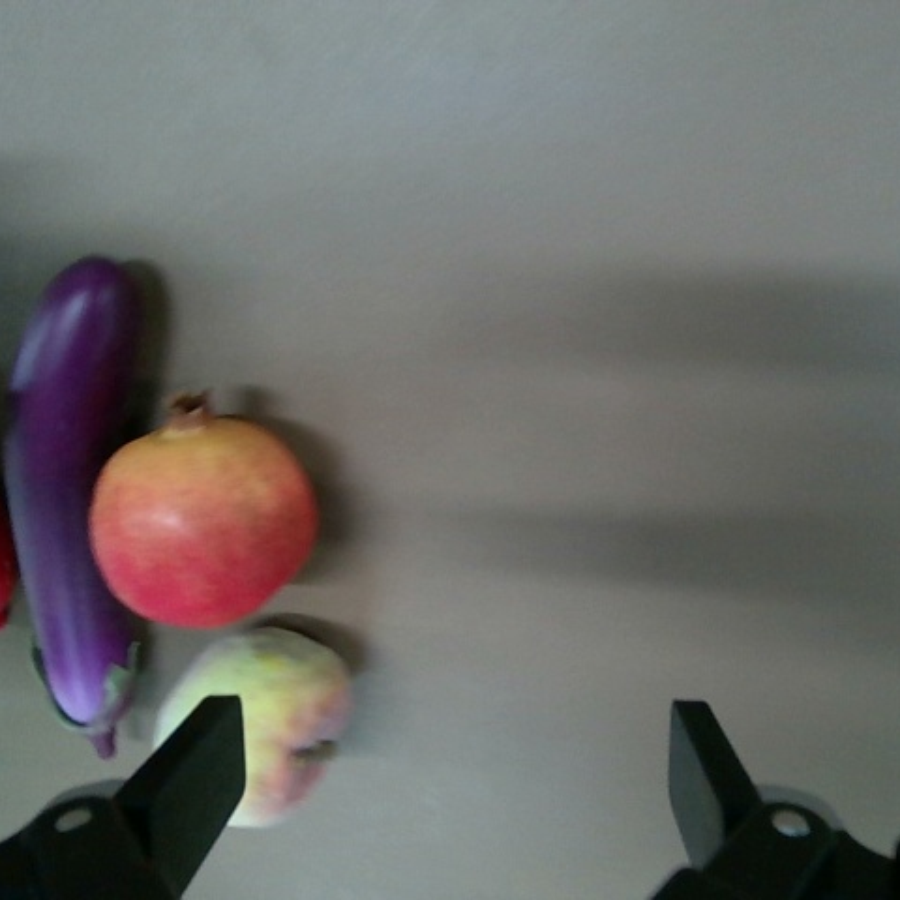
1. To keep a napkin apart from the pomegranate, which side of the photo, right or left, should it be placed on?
Right
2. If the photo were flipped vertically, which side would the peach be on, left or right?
Left
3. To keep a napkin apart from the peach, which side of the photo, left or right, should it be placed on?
Right
